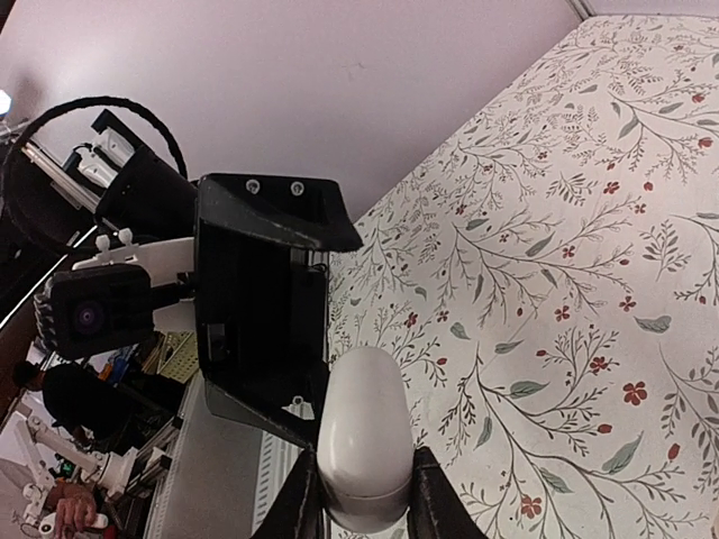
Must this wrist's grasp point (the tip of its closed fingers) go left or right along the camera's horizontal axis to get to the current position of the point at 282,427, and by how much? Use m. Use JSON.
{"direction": "left", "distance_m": 0.032}

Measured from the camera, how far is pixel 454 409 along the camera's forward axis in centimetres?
29.2

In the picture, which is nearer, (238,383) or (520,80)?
(238,383)

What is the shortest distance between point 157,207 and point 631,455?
0.322 m

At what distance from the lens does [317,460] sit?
8.6 cm

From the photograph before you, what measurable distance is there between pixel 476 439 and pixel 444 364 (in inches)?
3.45

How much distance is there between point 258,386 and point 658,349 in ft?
0.786

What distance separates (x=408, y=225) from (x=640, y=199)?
1.124 feet

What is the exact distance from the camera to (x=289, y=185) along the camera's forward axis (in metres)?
0.170

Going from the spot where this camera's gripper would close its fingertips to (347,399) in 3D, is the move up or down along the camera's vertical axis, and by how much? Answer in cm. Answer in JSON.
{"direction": "up", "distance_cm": 1.9}

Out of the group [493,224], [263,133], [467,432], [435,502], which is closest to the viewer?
[435,502]

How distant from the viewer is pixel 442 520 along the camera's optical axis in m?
0.061

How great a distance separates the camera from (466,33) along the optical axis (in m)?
0.611

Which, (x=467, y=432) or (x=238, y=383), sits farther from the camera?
(x=467, y=432)

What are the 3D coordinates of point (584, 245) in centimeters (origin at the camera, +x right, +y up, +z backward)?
(19.2, 1.9, -28.9)

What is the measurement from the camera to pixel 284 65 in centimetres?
62.9

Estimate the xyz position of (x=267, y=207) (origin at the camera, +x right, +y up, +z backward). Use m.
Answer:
(-0.034, 0.022, -0.138)

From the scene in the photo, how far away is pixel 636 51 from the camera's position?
1.216 ft

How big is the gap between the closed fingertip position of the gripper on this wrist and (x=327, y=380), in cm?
9.2

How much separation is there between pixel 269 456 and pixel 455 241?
35.4cm

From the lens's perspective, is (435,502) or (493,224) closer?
(435,502)

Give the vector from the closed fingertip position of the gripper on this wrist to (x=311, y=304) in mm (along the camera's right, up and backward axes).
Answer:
(-27, 33, -108)

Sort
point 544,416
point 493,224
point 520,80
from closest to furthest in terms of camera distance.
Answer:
point 544,416
point 493,224
point 520,80

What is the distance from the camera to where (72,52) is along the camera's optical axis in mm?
550

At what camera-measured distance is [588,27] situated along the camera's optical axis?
20.07 inches

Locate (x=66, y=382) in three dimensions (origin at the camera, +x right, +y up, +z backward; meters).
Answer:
(-2.081, -0.814, -2.074)

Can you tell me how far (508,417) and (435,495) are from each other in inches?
8.37
